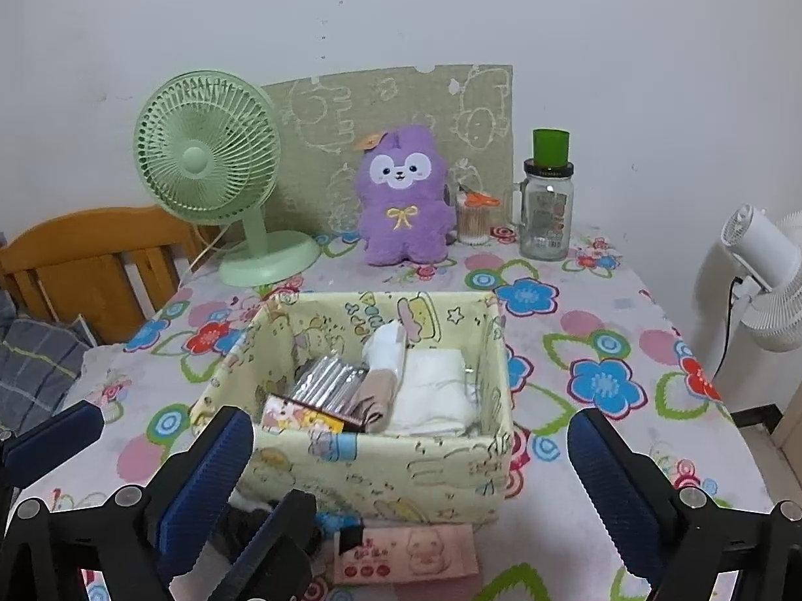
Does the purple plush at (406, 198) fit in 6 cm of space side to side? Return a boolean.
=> False
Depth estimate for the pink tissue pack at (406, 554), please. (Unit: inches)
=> Approx. 8.7 in.
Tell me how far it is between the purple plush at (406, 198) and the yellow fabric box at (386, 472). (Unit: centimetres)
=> Approx. 42.0 cm.
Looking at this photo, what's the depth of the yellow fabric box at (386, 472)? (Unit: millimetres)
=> Approx. 210 mm.
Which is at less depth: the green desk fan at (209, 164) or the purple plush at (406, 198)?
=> The green desk fan.
